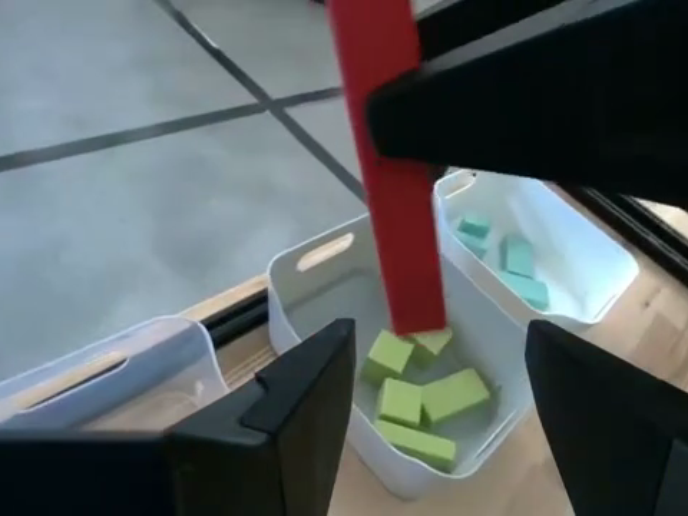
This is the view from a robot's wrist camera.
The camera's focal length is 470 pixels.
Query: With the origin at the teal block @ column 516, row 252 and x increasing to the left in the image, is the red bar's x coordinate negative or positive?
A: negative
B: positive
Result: B
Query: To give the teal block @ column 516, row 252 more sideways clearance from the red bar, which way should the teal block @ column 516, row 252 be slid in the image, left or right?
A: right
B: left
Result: A
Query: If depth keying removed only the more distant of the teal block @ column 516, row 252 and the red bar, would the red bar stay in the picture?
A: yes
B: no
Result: A
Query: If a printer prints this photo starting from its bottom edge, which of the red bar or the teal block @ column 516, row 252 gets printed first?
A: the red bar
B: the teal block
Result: B
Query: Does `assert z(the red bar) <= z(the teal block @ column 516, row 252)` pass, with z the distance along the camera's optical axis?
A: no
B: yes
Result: B
